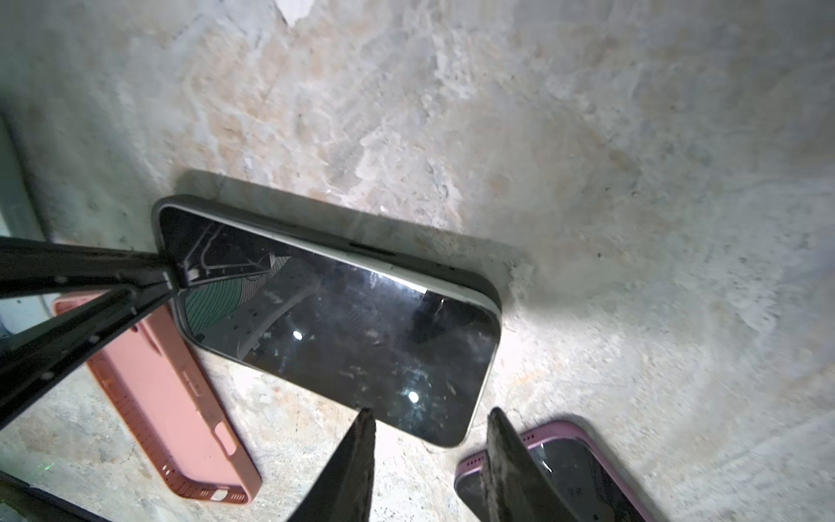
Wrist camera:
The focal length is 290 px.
(1) Report the point-to-point distance between the purple case at 555,430 and the phone at 372,325.
Solution: 9.0 centimeters
(2) What is the maximum extent of the phone at 372,325?
Solution: 14.0 centimeters
(3) Tell which is farther away: the purple case at 555,430 or the pink case at 146,370.
Solution: the pink case
